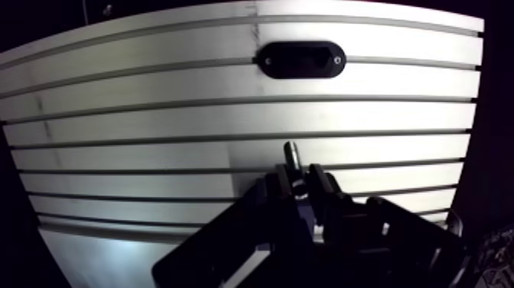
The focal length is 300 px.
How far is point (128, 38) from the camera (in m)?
0.336
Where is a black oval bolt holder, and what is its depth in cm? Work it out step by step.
Position in the image: (300, 59)
Edge pixels: (299, 40), (299, 78)
Size in pixels = 78 - 40 = 38 px
True size ≈ 4.5 cm
Depth = focal length × true size / size in pixels = 300 × 4.5 / 38 = 35.5 cm
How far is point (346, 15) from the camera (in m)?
0.312
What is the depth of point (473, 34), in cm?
30.4
